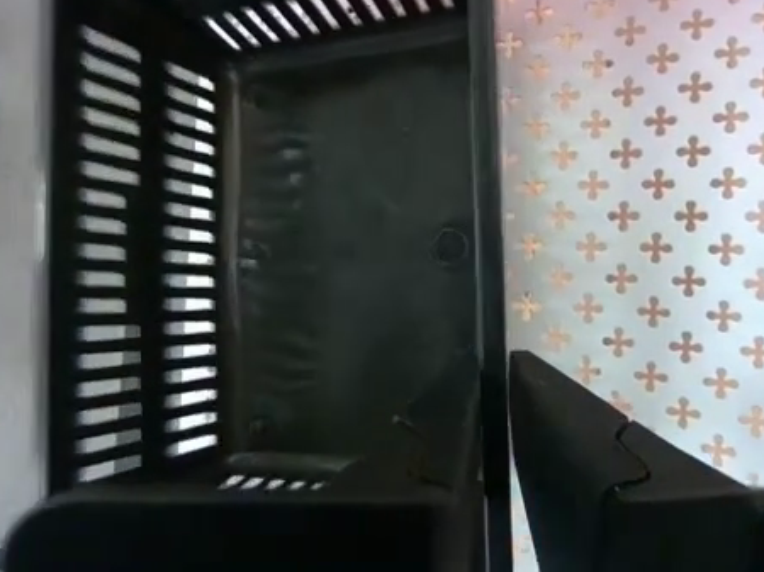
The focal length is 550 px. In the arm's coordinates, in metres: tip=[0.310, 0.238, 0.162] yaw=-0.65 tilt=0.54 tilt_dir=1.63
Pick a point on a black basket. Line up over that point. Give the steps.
Black basket: pixel (279, 275)
Where the gripper would land: (536, 354)
Error right in the image ≈ -0.080 m
Error up in the image ≈ 0.022 m
Image right, in the arm's axes = (cos(yaw), sin(yaw)) = (cos(-0.65), sin(-0.65)) = (0.796, -0.605)
Image up, in the arm's axes = (-sin(yaw), cos(yaw)) = (0.605, 0.796)
Move = error right × image right + error up × image up = -0.080 × (0.796, -0.605) + 0.022 × (0.605, 0.796) = (-0.050, 0.066) m
New position = tip + move = (0.310, 0.238) + (-0.050, 0.066) = (0.260, 0.304) m
Distance to move = √((-0.050)² + 0.066²) = 0.083 m
Lined up already (within 0.02 m)? 0.083 ≥ 0.02, so no
